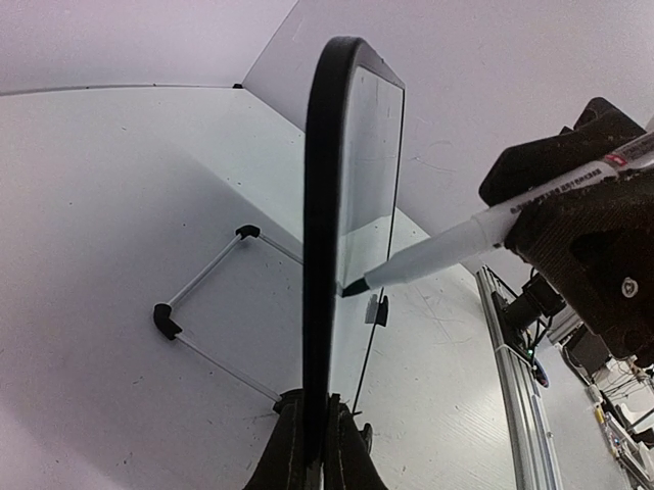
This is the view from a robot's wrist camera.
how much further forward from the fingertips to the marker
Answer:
0.6 cm
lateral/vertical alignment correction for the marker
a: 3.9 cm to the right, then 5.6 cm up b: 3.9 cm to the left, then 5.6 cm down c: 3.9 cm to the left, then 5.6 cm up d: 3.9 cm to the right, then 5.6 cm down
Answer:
a
